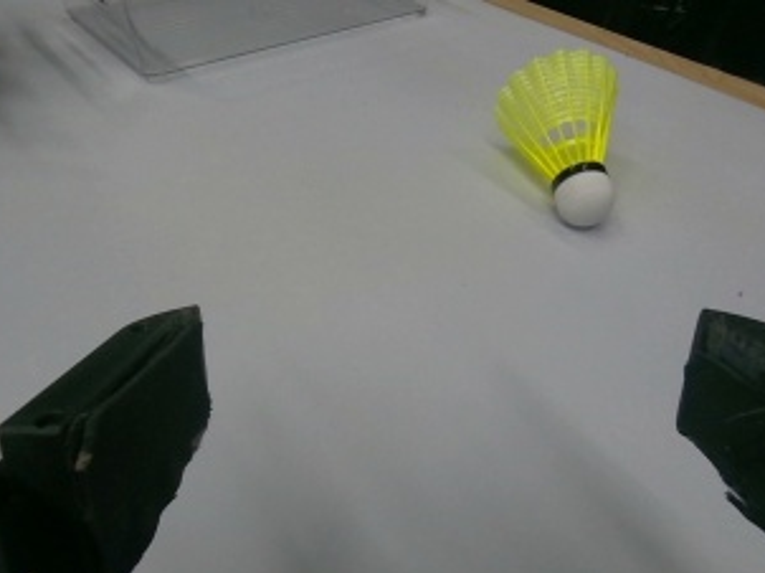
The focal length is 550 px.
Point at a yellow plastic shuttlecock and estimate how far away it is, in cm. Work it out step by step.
Pixel: (556, 95)
Edge pixels: (552, 192), (559, 50)
Apparent span = sqrt((559 - 552)^2 + (192 - 50)^2) = 142 px
Real span ≈ 7.1 cm
Depth = focal length * real span / apparent span = 550 * 7.1 / 142 = 27.5 cm
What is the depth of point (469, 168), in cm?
29.9
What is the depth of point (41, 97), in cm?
33.4
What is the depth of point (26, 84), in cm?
34.6
